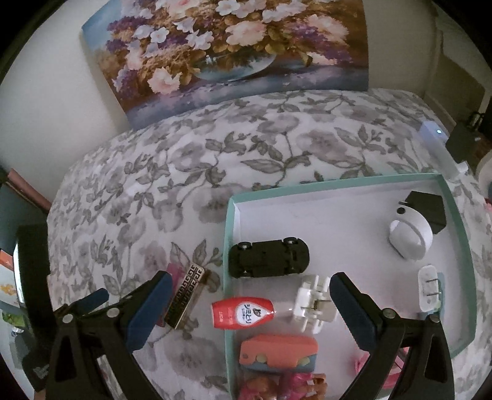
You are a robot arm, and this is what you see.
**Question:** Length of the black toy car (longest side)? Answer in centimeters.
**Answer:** 7.7

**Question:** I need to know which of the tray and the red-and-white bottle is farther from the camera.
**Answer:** tray

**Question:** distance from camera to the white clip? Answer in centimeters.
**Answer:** 12.8

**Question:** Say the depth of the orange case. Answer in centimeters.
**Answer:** 13.4

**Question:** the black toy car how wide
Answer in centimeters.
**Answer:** 3.3

